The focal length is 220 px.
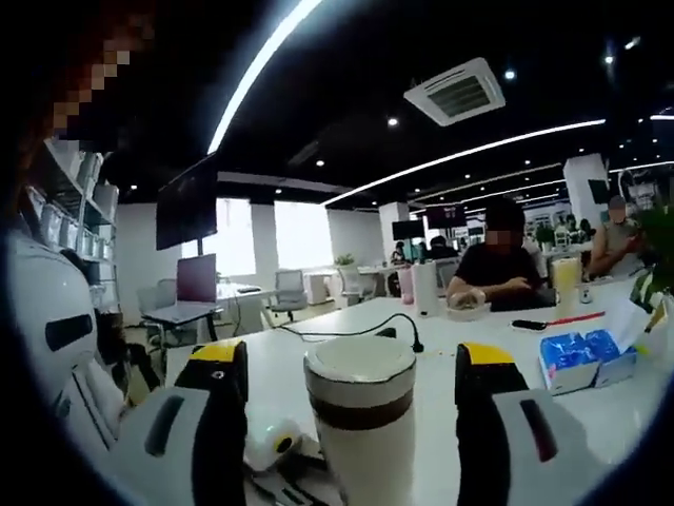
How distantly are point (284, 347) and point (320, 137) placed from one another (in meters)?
3.39

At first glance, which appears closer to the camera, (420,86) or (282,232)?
(420,86)

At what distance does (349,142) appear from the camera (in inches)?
140.14

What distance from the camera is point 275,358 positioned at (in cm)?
56.6

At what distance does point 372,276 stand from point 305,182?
8.833 ft

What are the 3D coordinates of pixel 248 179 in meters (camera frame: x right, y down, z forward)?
(-2.093, -1.354, 4.117)

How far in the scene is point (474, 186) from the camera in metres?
5.08

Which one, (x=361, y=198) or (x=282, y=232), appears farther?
(x=361, y=198)

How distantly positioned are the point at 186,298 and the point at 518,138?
4497 mm

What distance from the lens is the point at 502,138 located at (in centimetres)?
280.6

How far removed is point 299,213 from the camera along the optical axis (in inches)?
221.86

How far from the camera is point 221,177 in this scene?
3781 mm

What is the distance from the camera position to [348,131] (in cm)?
319.5

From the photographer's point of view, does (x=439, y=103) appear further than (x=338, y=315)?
Yes

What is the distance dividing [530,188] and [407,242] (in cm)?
426.0

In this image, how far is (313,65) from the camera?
1758mm

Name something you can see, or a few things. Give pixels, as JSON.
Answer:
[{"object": "black cable", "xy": [356, 333]}, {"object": "white lid", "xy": [359, 361]}]

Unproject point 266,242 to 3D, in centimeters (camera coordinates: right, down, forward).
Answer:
(-189.7, -5.2, 488.4)
